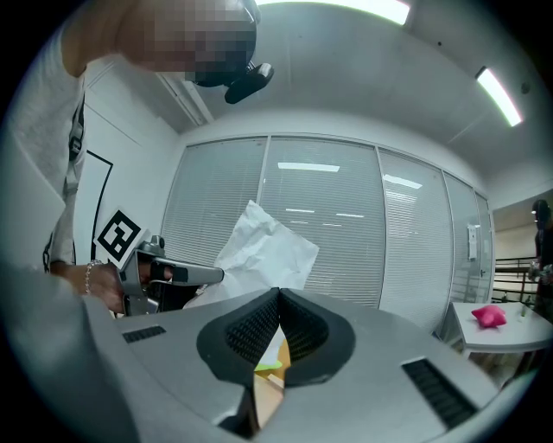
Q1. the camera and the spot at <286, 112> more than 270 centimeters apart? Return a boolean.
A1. false

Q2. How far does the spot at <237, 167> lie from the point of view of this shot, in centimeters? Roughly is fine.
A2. 128 centimeters

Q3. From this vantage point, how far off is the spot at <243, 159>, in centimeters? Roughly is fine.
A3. 129 centimeters

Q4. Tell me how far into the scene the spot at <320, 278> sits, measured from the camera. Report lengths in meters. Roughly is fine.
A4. 0.98 meters

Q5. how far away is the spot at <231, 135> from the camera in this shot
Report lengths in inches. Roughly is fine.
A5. 54 inches

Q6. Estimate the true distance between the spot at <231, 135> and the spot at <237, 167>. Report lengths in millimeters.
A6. 500 millimeters

